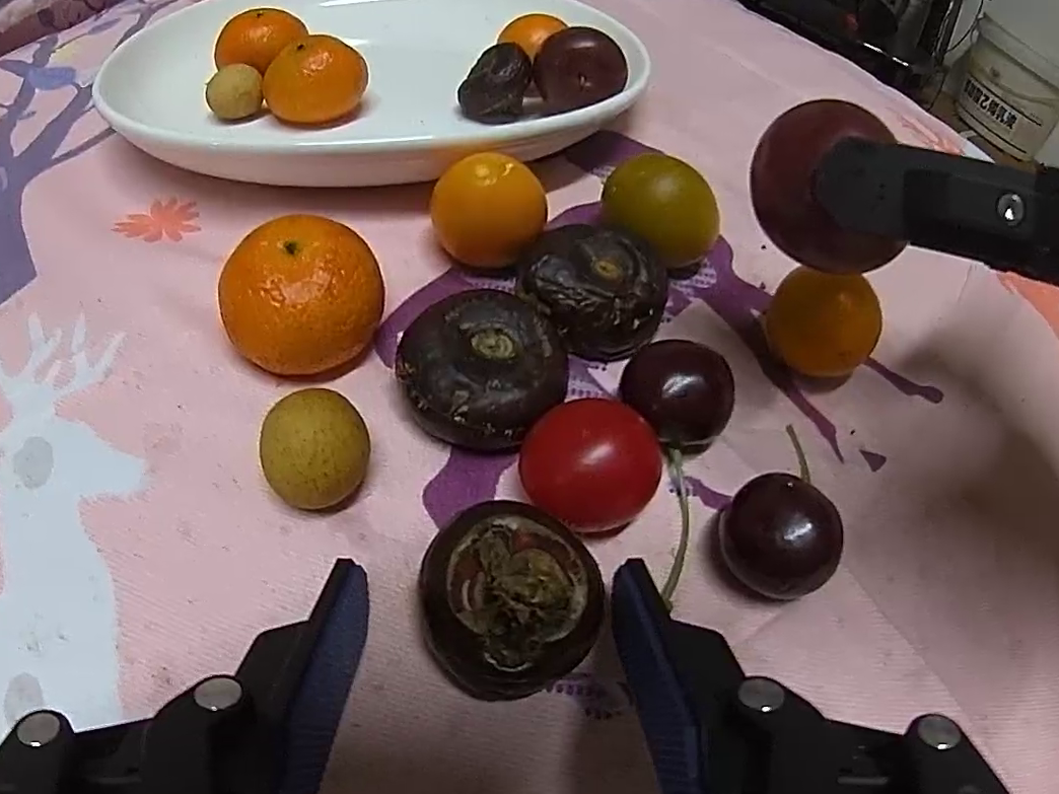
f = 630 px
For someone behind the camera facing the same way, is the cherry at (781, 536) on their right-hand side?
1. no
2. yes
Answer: 2.
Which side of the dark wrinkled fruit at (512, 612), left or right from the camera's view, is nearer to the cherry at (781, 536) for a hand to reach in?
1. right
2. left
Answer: 1.
